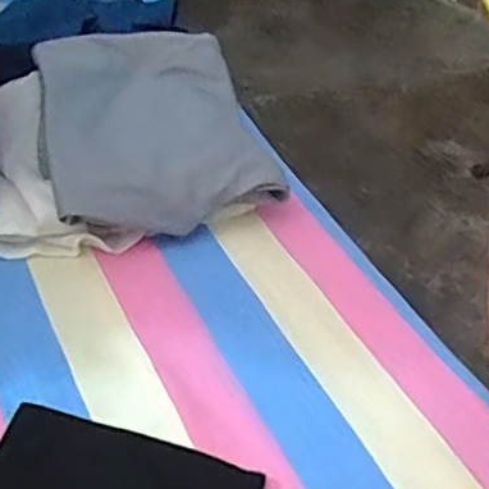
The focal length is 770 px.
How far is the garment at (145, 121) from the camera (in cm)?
75.9
